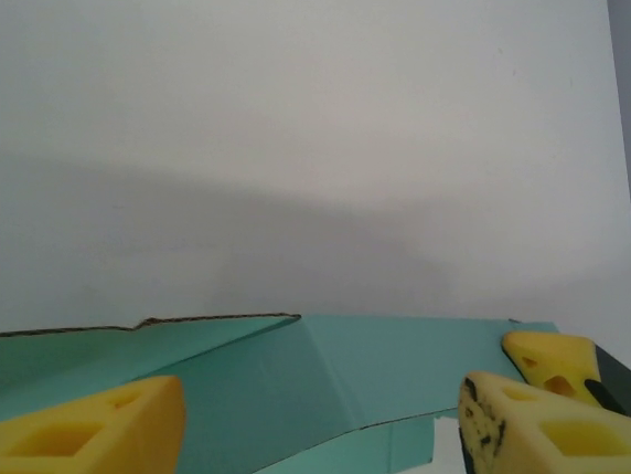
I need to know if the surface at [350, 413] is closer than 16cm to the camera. Yes.
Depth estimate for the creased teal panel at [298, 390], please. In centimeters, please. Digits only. 12.9
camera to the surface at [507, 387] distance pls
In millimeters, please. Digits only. 82
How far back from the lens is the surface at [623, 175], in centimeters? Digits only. 60.1
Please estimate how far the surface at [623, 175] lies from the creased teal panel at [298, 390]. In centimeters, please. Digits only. 65.6
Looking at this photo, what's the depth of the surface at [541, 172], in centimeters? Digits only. 44.4
